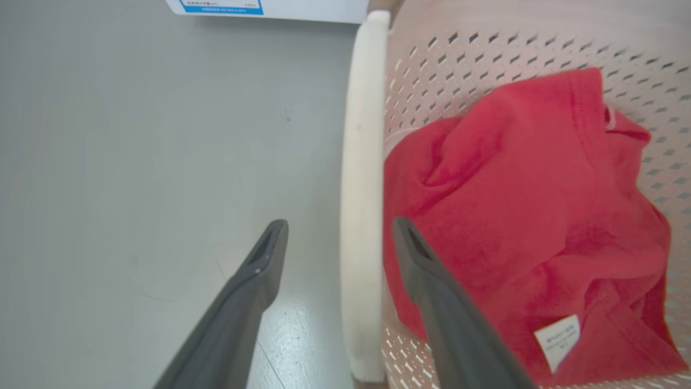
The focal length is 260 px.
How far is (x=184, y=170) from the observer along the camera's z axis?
0.21 metres

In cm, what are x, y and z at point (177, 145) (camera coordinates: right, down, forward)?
(-13.5, -4.8, 21.4)

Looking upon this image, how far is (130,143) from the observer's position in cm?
21.2

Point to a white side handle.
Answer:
(361, 188)

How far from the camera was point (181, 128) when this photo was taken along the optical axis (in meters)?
0.21

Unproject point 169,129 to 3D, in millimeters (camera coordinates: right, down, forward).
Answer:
(-142, -61, 213)

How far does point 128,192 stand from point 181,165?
47 millimetres

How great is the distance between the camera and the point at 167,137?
0.21 metres

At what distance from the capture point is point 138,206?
20.7 cm

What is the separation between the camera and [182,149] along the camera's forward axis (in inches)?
8.40

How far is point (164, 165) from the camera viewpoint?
0.698 ft

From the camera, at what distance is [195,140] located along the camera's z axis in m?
0.21
